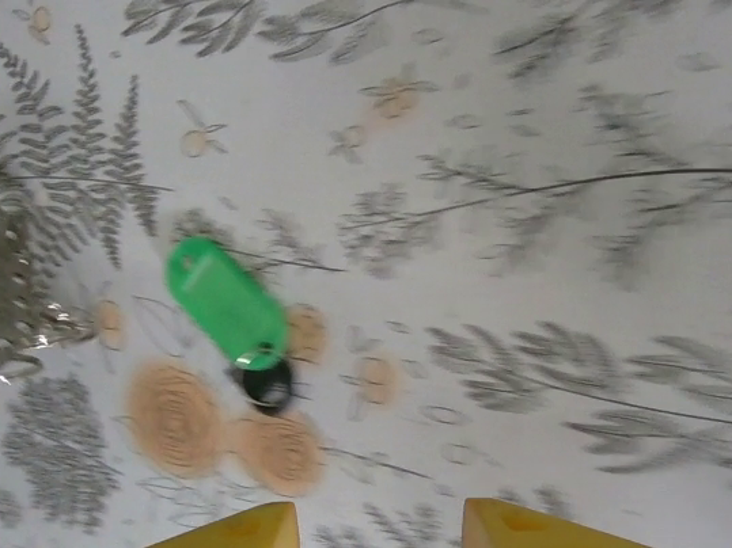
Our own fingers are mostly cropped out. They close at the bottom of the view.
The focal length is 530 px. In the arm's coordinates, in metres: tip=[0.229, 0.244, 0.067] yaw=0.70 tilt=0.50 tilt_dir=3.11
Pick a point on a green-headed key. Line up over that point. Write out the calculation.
Green-headed key: pixel (222, 301)
Spot straight below the gripper: (454, 434)
Gap right in the image ~ -0.070 m
Gap up in the image ~ 0.035 m
Image right, in the arm's axes = (cos(yaw), sin(yaw)) = (cos(0.70), sin(0.70)) = (0.765, 0.644)
Image up, in the arm's axes = (-sin(yaw), cos(yaw)) = (-0.644, 0.765)
Move = gap right * image right + gap up * image up = -0.070 * (0.765, 0.644) + 0.035 * (-0.644, 0.765) = (-0.076, -0.018) m
New position = tip + move = (0.229, 0.244) + (-0.076, -0.018) = (0.153, 0.226) m
Distance to move = sqrt((-0.076)**2 + (-0.018)**2) = 0.078 m
Lined up already (within 0.02 m)? 0.078 >= 0.02, so no
